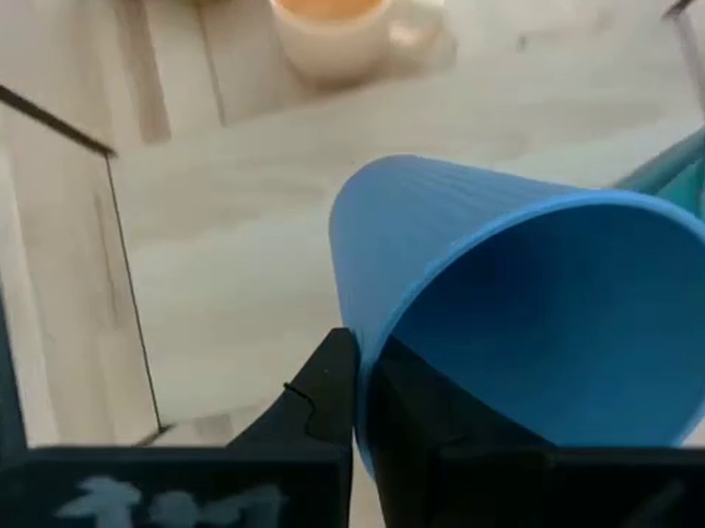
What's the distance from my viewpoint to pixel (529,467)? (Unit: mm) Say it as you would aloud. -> Thirty-nine millimetres
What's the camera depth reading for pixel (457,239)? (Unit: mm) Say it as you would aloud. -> Eighty-three millimetres
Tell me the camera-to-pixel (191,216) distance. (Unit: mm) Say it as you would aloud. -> Three hundred twenty-five millimetres
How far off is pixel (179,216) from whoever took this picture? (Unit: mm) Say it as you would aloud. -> Three hundred twenty-five millimetres
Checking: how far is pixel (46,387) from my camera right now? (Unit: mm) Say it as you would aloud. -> Three hundred sixty millimetres
